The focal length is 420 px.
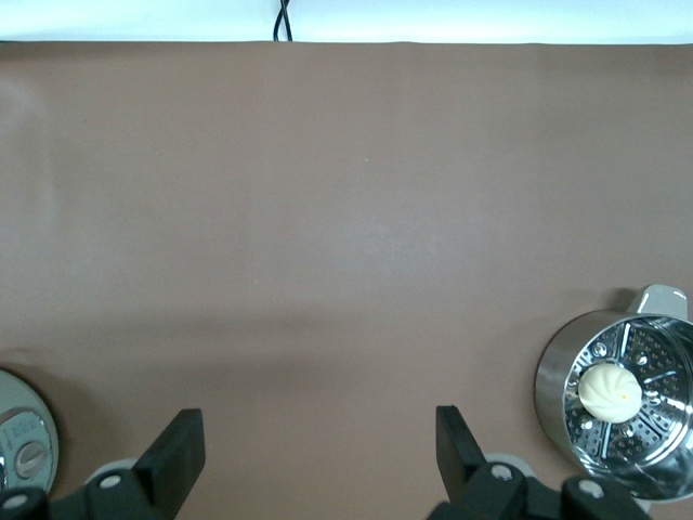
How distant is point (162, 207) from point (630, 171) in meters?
0.680

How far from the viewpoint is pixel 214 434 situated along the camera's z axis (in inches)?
23.23

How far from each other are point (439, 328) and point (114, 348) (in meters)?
0.462

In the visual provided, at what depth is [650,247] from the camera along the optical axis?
609 mm

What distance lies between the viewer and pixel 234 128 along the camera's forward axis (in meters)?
0.597

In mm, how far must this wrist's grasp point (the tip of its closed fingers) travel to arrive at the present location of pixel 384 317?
440

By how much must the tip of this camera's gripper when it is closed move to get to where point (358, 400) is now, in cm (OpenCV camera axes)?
(2.5, 13.8, 43.2)

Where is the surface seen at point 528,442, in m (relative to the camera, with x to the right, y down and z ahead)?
(0.260, 0.262, 0.601)

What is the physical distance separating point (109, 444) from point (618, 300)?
75.9 cm

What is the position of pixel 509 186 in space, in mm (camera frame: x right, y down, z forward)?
(232, -108, 605)

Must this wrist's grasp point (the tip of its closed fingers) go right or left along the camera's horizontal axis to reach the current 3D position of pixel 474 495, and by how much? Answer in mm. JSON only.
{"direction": "right", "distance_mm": 40}

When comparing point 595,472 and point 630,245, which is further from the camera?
point 630,245

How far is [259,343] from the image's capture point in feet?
1.948

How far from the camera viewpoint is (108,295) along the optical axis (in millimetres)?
590

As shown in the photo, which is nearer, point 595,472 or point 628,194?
point 595,472

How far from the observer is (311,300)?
596 mm

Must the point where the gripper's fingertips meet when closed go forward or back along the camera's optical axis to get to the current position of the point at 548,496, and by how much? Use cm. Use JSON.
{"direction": "back", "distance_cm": 6.1}

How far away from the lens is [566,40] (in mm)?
608

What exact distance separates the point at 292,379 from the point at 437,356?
0.209 meters

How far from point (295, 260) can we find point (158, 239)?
0.643 feet

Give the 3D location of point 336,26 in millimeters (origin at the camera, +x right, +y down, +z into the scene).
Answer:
(-19, -340, 602)

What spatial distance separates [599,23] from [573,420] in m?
0.579

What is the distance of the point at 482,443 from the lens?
1.967 feet

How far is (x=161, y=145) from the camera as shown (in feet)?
1.950
